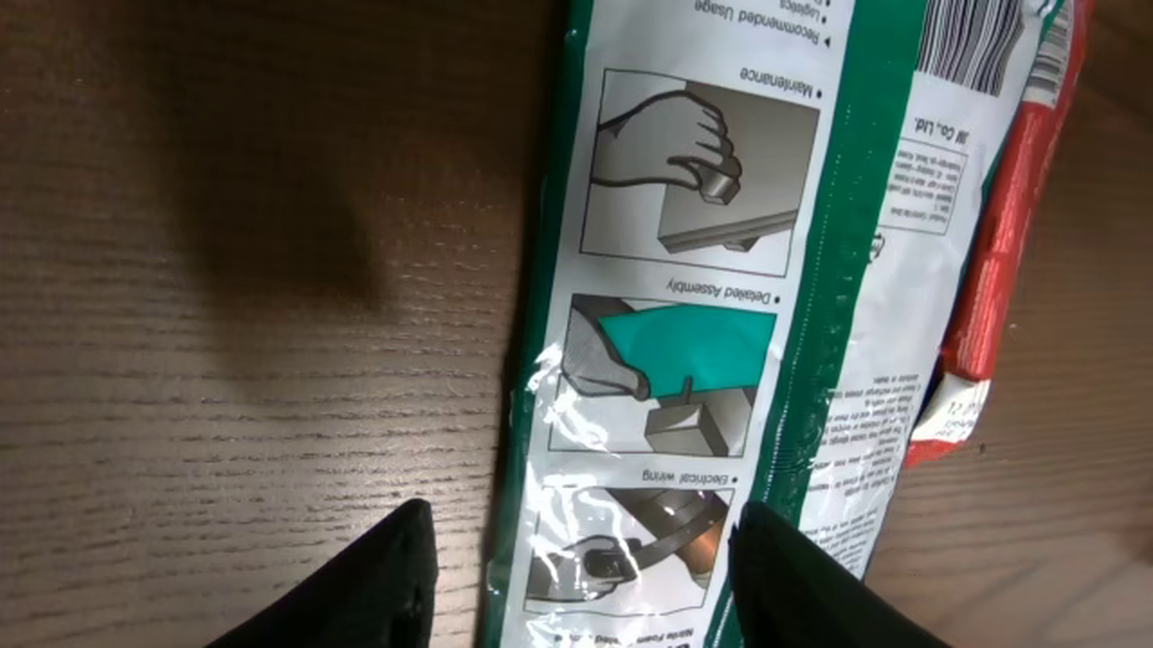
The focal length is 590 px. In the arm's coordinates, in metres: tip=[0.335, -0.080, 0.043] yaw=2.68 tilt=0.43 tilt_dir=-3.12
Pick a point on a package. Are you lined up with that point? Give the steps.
Package: pixel (782, 126)
Going straight down, the gripper lands at: (502, 420)
Offset right in the picture: about 0.062 m
Offset up in the picture: about 0.067 m
Picture right, in the arm's axes = (cos(yaw), sin(yaw)) = (cos(2.68), sin(2.68)) = (-0.895, 0.445)
Picture up, in the arm's axes = (-sin(yaw), cos(yaw)) = (-0.445, -0.895)
Move = offset right * picture right + offset up * picture up = 0.062 * (-0.895, 0.445) + 0.067 * (-0.445, -0.895) = (-0.085, -0.032) m
Goal = tip + move = (0.335, -0.080) + (-0.085, -0.032) = (0.250, -0.112) m
Length of the move = sqrt((-0.085)^2 + (-0.032)^2) = 0.091 m
Lined up (within 0.02 m)? 0.091 >= 0.02, so no
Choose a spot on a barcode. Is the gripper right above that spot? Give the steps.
Barcode: pixel (975, 27)
Going straight down, the gripper lands at: (502, 420)
Offset right in the picture: about 0.121 m
Offset up in the picture: about 0.093 m
Picture right, in the arm's axes = (cos(yaw), sin(yaw)) = (cos(2.68), sin(2.68)) = (-0.895, 0.445)
Picture up, in the arm's axes = (-sin(yaw), cos(yaw)) = (-0.445, -0.895)
Move = offset right * picture right + offset up * picture up = 0.121 * (-0.895, 0.445) + 0.093 * (-0.445, -0.895) = (-0.150, -0.029) m
Goal = tip + move = (0.335, -0.080) + (-0.150, -0.029) = (0.185, -0.109) m
Length of the move = sqrt((-0.150)^2 + (-0.029)^2) = 0.153 m
Lined up (within 0.02 m)? 0.153 >= 0.02, so no
